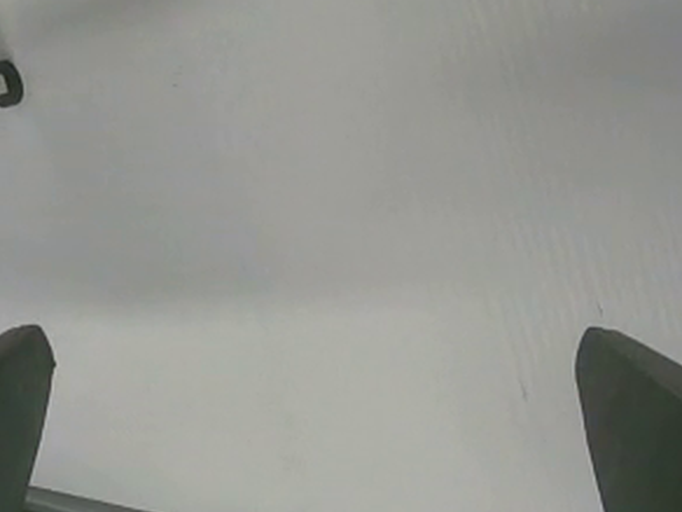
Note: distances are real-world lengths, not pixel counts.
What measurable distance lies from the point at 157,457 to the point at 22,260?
13.4cm

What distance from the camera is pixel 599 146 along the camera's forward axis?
27.8 centimetres

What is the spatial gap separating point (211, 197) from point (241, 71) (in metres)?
0.062

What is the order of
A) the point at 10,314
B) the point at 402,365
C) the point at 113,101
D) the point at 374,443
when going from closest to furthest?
the point at 402,365 < the point at 374,443 < the point at 113,101 < the point at 10,314

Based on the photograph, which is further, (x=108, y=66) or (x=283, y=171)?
(x=108, y=66)

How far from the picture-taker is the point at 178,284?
1.403 feet

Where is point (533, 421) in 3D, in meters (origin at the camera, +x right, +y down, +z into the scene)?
(0.069, 0.059, 0.331)

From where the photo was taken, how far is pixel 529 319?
316 mm

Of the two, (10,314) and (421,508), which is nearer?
(421,508)

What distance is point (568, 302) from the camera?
304 millimetres

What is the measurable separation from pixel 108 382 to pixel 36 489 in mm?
157

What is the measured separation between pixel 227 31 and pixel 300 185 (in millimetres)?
66

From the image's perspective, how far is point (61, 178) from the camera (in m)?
0.455

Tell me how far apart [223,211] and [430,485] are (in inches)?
5.64

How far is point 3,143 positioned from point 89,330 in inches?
4.33

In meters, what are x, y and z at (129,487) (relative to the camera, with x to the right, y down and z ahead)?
(-0.122, 0.133, 0.522)

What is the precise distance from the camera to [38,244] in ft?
1.612

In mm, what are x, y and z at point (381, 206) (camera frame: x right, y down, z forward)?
(15, -18, 337)

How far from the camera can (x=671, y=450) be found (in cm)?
11.1

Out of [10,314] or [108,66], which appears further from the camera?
[10,314]

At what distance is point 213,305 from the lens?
41.7 cm

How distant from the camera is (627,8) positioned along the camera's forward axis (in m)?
0.258

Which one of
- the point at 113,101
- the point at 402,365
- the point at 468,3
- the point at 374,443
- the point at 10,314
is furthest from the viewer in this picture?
the point at 10,314
